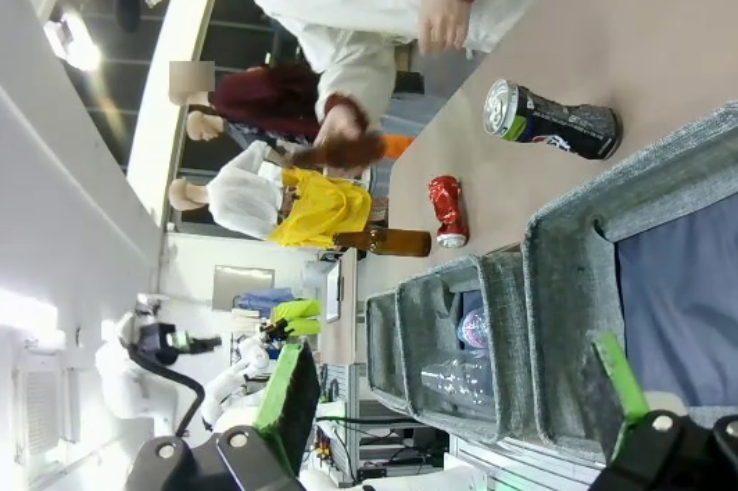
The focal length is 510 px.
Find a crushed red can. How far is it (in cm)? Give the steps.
Position in the image: (452, 235)
Endpoints: (442, 176), (455, 247)
Apparent span = √((455 - 442)² + (247 - 176)²) = 72 px
Real span ≈ 12.5 cm
Distance = focal length · real span / apparent span = 510 · 12.5 / 72 = 88.5 cm
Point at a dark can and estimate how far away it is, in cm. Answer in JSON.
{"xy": [520, 117], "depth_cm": 44.8}
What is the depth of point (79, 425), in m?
2.598
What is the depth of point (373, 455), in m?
2.443
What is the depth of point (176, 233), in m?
5.372
